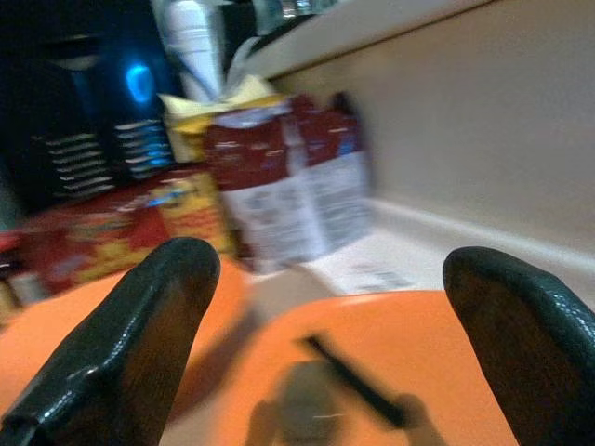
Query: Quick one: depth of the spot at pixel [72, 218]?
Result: 33.6cm
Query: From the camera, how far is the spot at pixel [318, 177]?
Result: 39.4cm
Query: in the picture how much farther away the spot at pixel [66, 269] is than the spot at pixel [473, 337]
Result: 24.7cm
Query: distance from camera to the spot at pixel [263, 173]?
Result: 36.8cm
